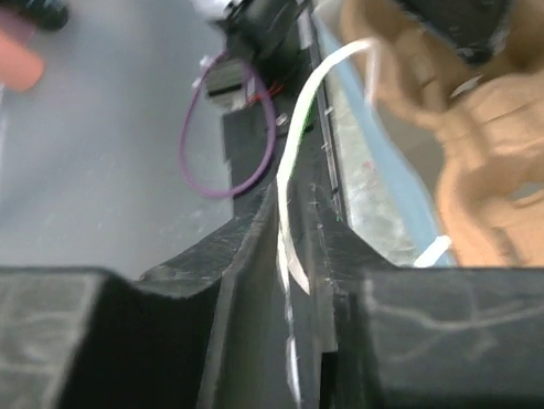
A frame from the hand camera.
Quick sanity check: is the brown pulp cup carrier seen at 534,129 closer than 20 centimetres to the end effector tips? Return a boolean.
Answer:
true
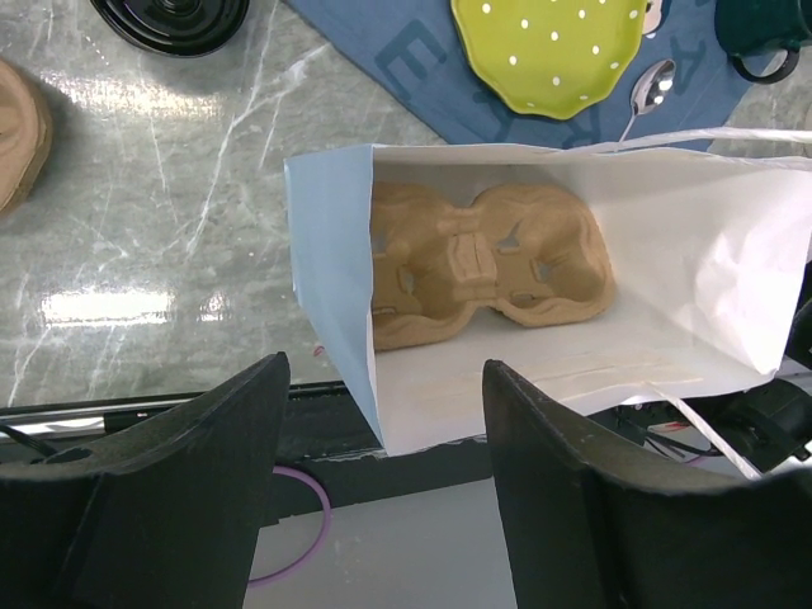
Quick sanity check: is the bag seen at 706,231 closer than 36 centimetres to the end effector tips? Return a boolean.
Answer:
true
